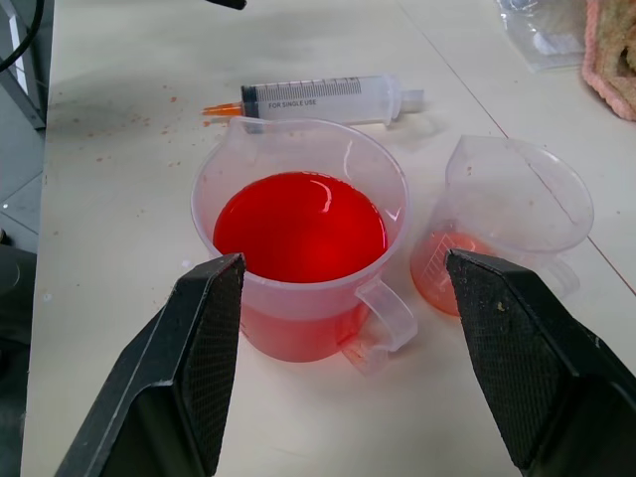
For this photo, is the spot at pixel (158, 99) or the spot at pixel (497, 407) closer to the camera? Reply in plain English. The spot at pixel (497, 407) is nearer the lens.
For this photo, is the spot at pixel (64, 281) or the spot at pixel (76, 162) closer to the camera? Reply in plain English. The spot at pixel (64, 281) is nearer the lens.
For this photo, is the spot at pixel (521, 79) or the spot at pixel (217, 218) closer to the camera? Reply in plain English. The spot at pixel (217, 218) is nearer the lens.
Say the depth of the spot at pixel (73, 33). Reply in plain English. I'd estimate 39.5 cm.
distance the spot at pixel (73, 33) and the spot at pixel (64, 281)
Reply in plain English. roughly 29.0 cm
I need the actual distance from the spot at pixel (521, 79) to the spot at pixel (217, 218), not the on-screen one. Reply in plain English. Straight line: 37.9 cm.
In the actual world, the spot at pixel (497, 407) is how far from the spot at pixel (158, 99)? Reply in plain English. Somewhere around 35.8 cm.
